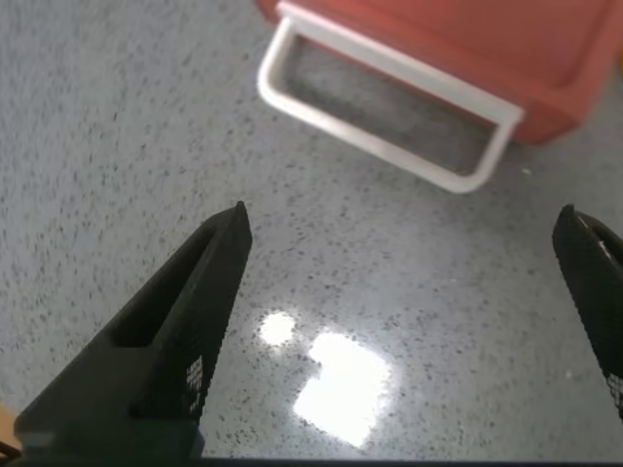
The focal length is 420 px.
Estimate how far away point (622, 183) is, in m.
0.280
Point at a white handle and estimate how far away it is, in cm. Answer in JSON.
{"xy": [301, 23], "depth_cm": 24.2}
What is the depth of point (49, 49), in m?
0.303
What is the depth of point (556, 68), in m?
0.207
